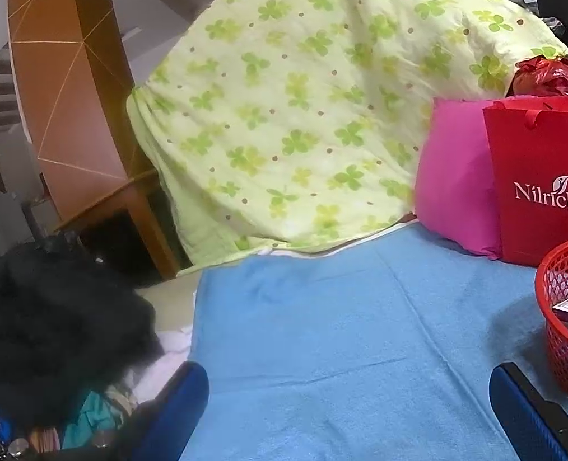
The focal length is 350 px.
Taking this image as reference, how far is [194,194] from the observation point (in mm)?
1286

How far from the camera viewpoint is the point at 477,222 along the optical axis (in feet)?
2.164

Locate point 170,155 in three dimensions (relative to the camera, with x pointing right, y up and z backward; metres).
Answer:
(-0.432, 0.283, -1.226)

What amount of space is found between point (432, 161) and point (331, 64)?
60.8cm

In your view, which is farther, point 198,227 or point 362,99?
point 198,227

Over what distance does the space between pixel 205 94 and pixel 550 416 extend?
1.365m

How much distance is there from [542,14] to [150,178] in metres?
1.437

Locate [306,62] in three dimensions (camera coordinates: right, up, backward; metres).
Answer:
(0.061, 0.628, -1.180)

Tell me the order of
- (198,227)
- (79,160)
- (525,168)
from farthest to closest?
(198,227) > (79,160) > (525,168)

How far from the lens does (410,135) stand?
106.3 cm

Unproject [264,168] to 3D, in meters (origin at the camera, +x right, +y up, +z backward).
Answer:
(-0.076, 0.227, -1.246)

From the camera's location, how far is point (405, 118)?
3.414 ft

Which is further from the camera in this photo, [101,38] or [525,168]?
[101,38]

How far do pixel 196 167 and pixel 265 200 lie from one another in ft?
0.959

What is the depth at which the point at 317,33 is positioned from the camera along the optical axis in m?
1.149

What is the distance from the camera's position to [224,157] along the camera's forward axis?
4.099ft

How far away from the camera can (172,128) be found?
1243 mm

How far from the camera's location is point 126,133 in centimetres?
119.7

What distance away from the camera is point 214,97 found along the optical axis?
4.058 ft

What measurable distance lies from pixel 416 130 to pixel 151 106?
0.997 m

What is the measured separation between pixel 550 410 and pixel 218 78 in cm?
136.4

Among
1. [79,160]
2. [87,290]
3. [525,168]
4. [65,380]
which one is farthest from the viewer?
[79,160]

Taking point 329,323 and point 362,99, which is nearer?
point 329,323
